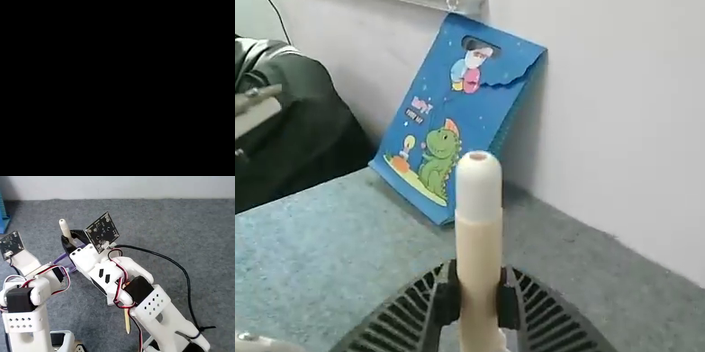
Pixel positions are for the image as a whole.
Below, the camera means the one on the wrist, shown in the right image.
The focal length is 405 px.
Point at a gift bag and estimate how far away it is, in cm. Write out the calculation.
Pixel: (466, 104)
Opposite edges: (411, 203), (500, 31)
Size in pixels = sqrt((500 - 411)**2 + (203 - 31)**2) = 194 px
Actual size ~ 26.4 cm
Distance from the camera = focal length * actual size / size in pixels = 405 * 26.4 / 194 = 55.1 cm
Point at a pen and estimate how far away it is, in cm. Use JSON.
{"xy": [478, 223], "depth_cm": 11.2}
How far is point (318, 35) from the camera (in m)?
0.916
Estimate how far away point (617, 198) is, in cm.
50.9
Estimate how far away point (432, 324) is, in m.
0.100
